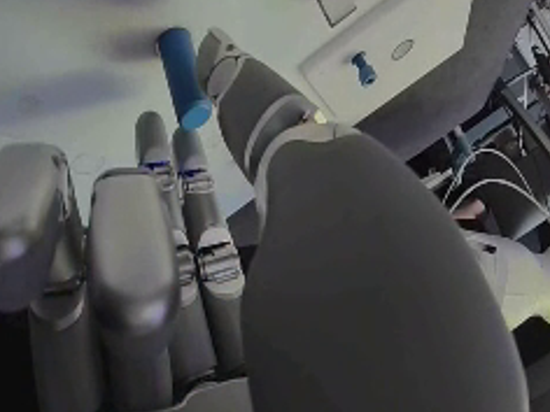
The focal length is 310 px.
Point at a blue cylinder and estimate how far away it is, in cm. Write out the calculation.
Position in the image: (178, 54)
Endpoints: (170, 29), (198, 127)
Apparent span = sqrt((198 - 170)^2 + (127 - 29)^2) = 102 px
Actual span ≈ 4.4 cm
Distance = focal length * actual span / apparent span = 310 * 4.4 / 102 = 13.4 cm
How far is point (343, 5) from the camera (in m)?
0.155
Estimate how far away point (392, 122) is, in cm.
42.2
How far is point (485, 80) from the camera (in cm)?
46.9
